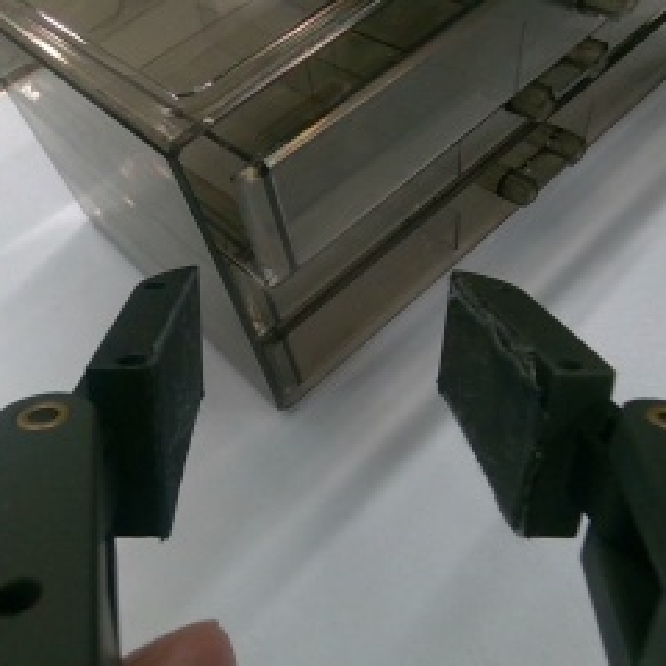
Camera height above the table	0.17 m.
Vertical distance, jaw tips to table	0.07 m.
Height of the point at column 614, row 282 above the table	0.00 m.
